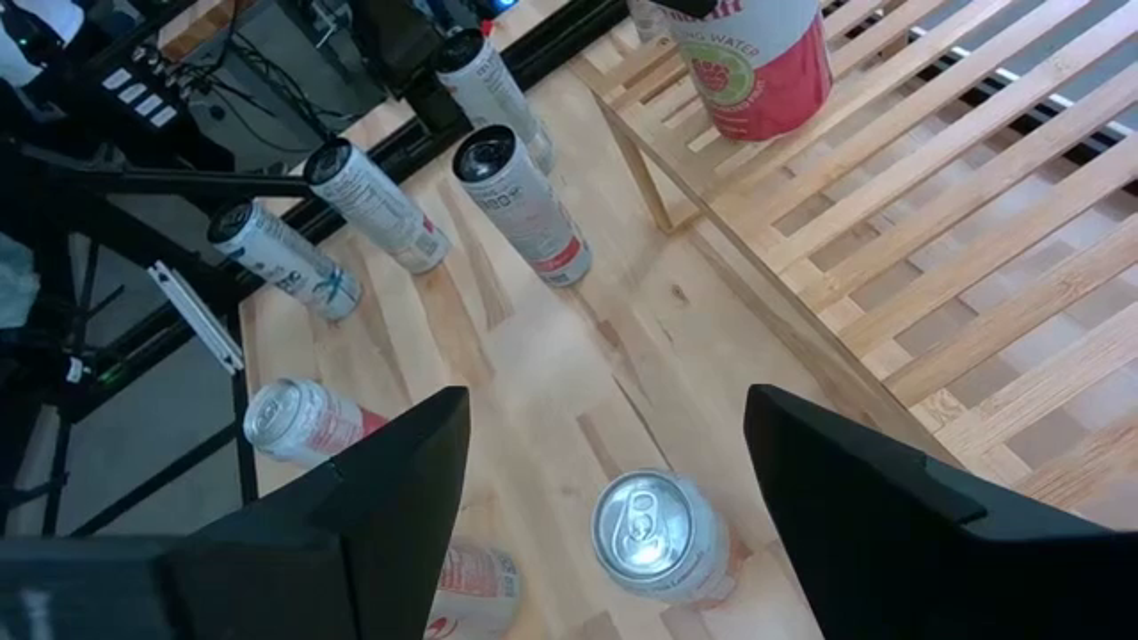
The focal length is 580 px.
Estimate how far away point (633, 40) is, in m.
0.667
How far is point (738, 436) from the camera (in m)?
0.410
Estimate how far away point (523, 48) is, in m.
0.719
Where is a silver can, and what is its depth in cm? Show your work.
Position in the image: (662, 534)
Opposite edges: (664, 472), (664, 600)
Size in pixels = 600 - 472 = 128 px
True size ≈ 6.1 cm
Distance = focal length · true size / size in pixels = 580 · 6.1 / 128 = 27.6 cm
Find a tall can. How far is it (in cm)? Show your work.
Position in the image: (251, 233)
Opposite edges: (222, 215), (353, 310)
Size in pixels = √((353 - 222)² + (310 - 215)²) = 162 px
True size ≈ 15.8 cm
Distance = focal length · true size / size in pixels = 580 · 15.8 / 162 = 56.6 cm
